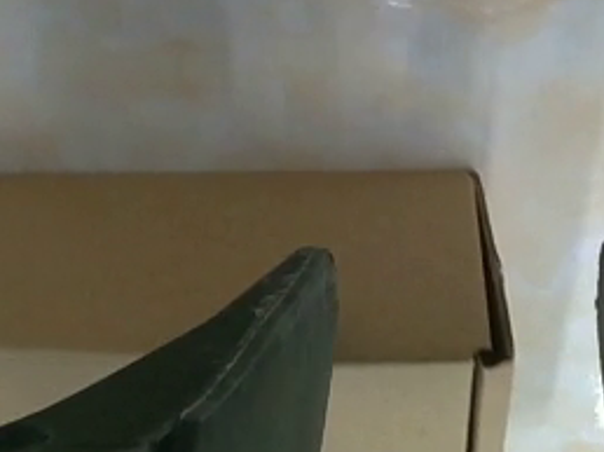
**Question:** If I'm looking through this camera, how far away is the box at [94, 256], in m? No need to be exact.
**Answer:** It's 0.18 meters away.

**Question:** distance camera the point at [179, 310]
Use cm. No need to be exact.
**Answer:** About 16 centimeters from the camera.

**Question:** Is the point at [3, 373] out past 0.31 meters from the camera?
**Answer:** nope

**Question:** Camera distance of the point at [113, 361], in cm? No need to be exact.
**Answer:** 16 centimeters from the camera.

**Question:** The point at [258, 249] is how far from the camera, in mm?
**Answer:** The depth is 175 millimeters.

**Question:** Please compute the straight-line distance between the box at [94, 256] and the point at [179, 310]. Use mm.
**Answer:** They're about 23 millimeters apart.

